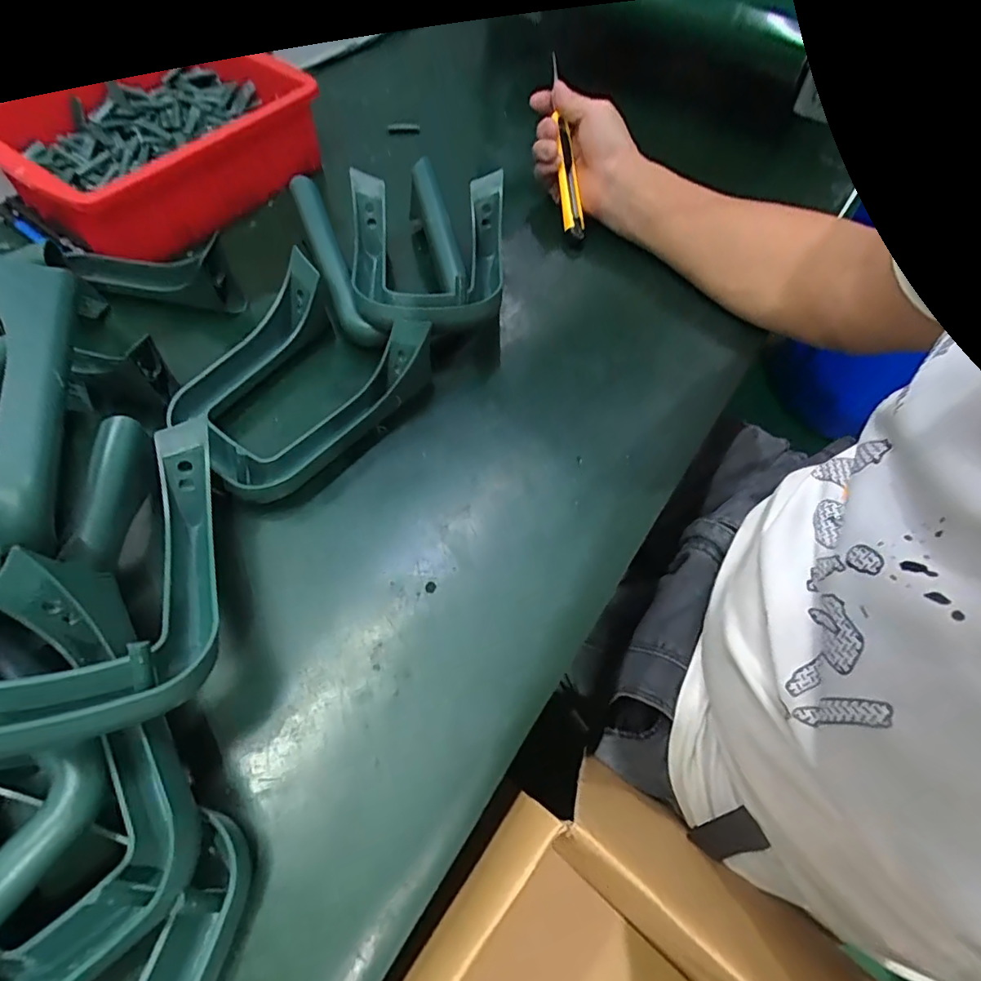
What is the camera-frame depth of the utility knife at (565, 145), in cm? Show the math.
Edges: (552, 53), (579, 241)
True size across the view ≈ 18.1 cm
Size in the image = √((579 − 552)² + (241 − 53)²) = 190 px
Focal length ≈ 530 px
Depth = focal length × true size ÷ size in the image = 530 × 18.1 ÷ 190 = 50.5 cm
